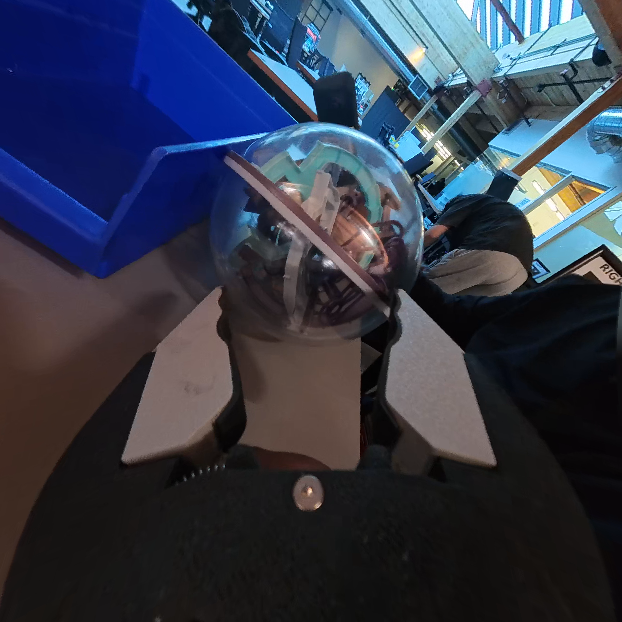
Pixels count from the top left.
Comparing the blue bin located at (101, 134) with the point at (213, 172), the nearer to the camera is the point at (213, 172).
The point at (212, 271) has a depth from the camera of 232 mm.
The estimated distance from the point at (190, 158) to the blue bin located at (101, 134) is 193 mm.
